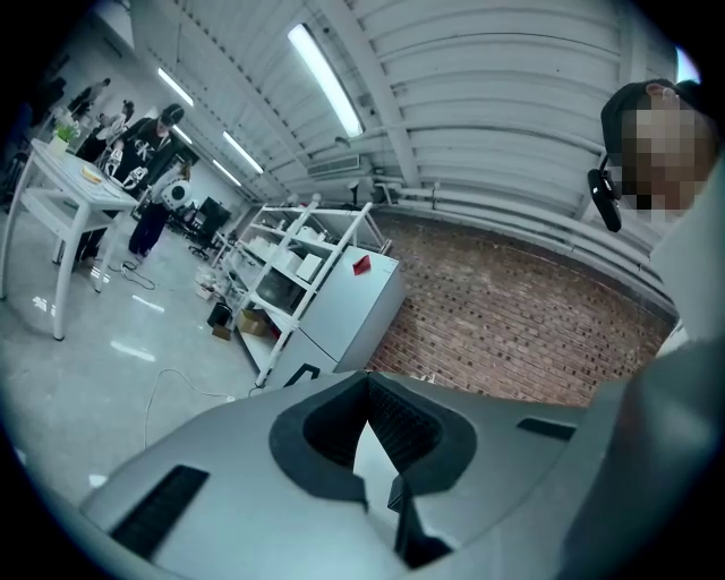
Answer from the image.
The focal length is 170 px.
the spot at pixel 423,256 distance from lens = 1.90 meters
the spot at pixel 258,145 compared to the spot at pixel 361,147, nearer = the spot at pixel 361,147
the spot at pixel 214,329 z-depth = 1.47 meters
more distant of the spot at pixel 382,303 / the spot at pixel 338,227 = the spot at pixel 338,227
